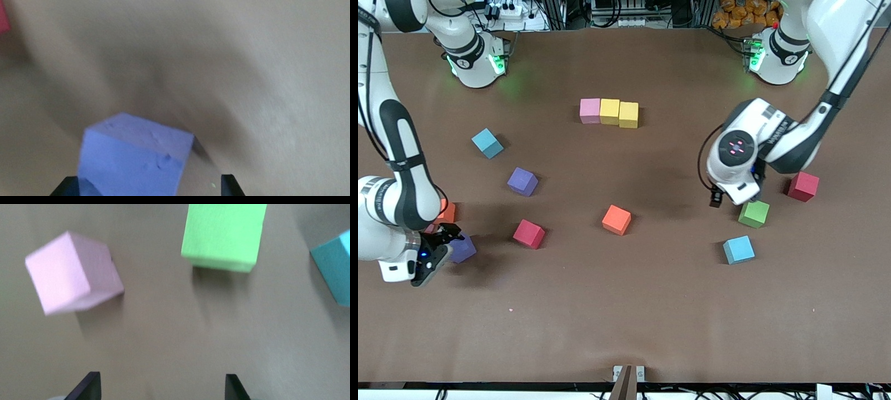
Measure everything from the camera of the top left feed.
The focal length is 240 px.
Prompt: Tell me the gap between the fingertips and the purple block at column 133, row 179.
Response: 3.2 cm

